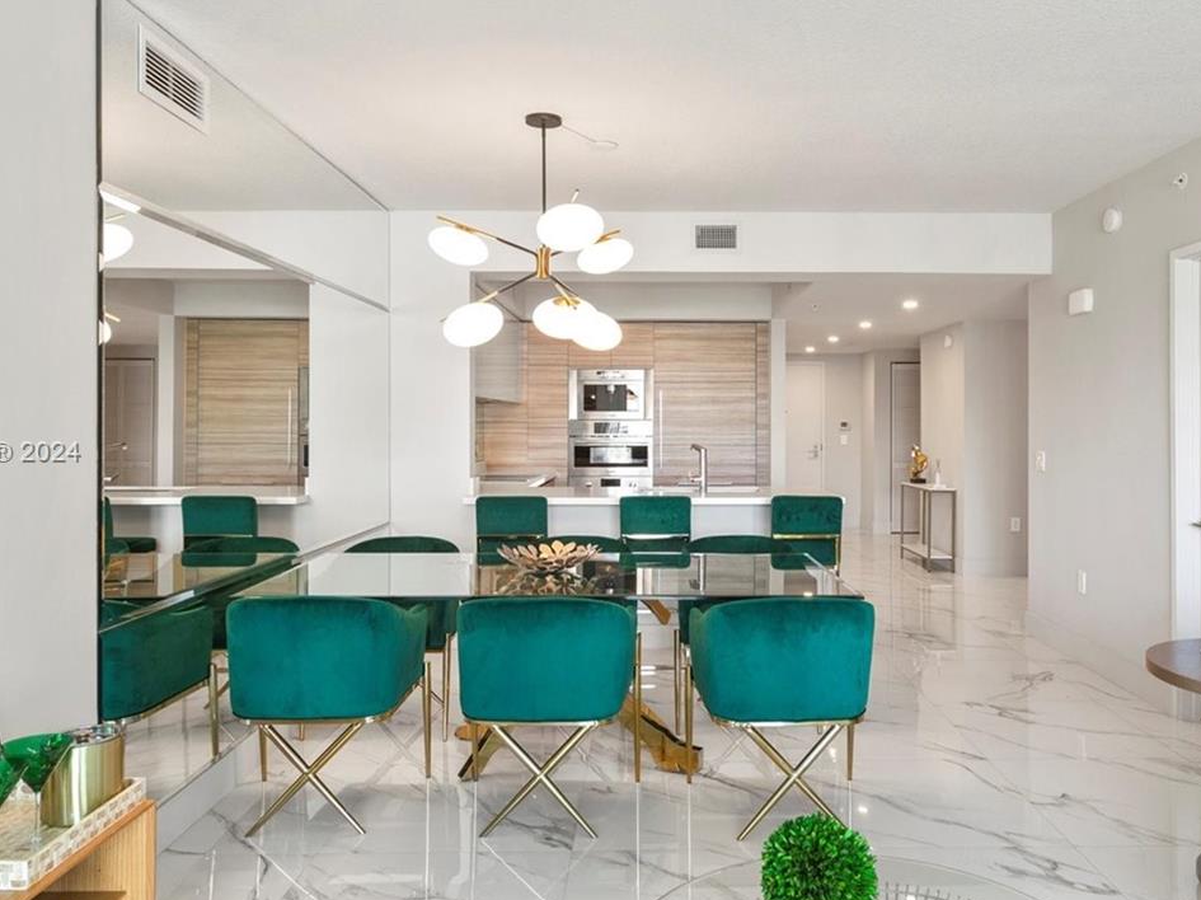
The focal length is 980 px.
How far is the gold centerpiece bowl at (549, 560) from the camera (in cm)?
393.0
